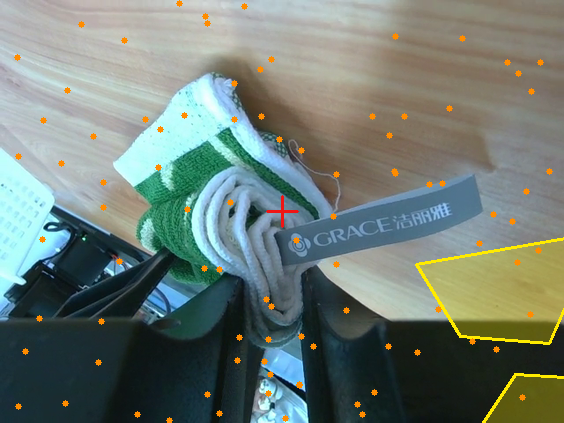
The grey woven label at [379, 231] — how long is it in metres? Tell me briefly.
close to 0.06 m
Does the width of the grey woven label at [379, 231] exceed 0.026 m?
No
